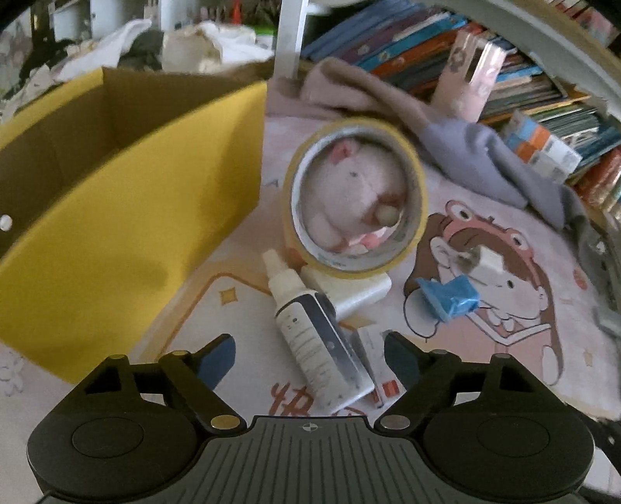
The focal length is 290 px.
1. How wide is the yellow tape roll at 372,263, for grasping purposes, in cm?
8.0
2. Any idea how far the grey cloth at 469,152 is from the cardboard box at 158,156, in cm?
35.9
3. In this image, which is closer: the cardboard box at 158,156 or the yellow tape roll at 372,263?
cardboard box
